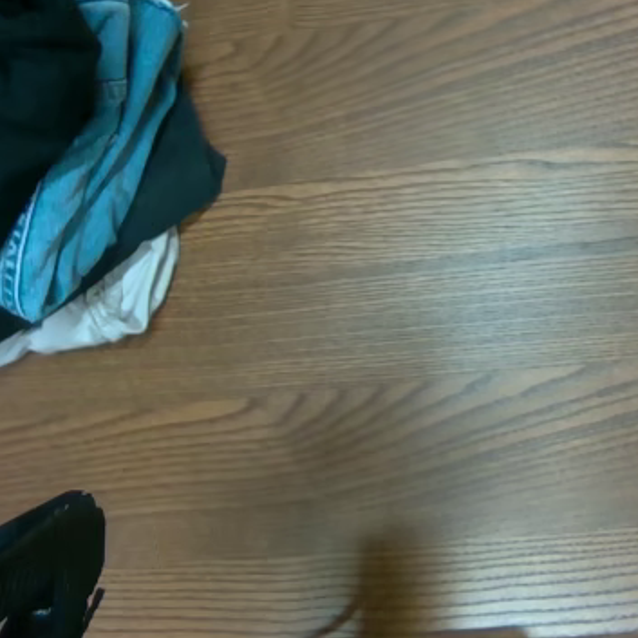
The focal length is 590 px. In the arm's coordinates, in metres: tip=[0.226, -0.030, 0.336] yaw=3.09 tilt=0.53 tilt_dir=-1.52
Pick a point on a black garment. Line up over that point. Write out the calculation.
Black garment: at (28, 89)
Where the gripper would land: (409, 396)
Gap right in the picture ≈ -0.192 m
Gap up in the picture ≈ 0.161 m
Picture right, in the arm's axes = (cos(yaw), sin(yaw)) = (cos(3.09), sin(3.09)) = (-0.999, 0.052)
Picture up, in the arm's axes = (-sin(yaw), cos(yaw)) = (-0.052, -0.999)
Move = gap right · picture right + gap up · picture up = -0.192 · (-0.999, 0.052) + 0.161 · (-0.052, -0.999) = (0.183, -0.171) m
Goal = tip + move = (0.226, -0.030) + (0.183, -0.171) = (0.409, -0.201) m
Distance to move = √(0.183² + (-0.171)²) = 0.250 m
Lined up already (within 0.02 m)? 0.250 ≥ 0.02, so no
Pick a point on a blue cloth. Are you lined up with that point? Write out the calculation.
Blue cloth: at (60, 241)
Where the gripper would land: (409, 396)
Gap right in the picture ≈ -0.213 m
Gap up in the picture ≈ 0.097 m
Picture right, in the arm's axes = (cos(yaw), sin(yaw)) = (cos(3.09), sin(3.09)) = (-0.999, 0.052)
Picture up, in the arm's axes = (-sin(yaw), cos(yaw)) = (-0.052, -0.999)
Move = gap right · picture right + gap up · picture up = -0.213 · (-0.999, 0.052) + 0.097 · (-0.052, -0.999) = (0.208, -0.108) m
Goal = tip + move = (0.226, -0.030) + (0.208, -0.108) = (0.434, -0.138) m
Distance to move = √(0.208² + (-0.108)²) = 0.234 m
Lined up (within 0.02 m)? 0.234 ≥ 0.02, so no
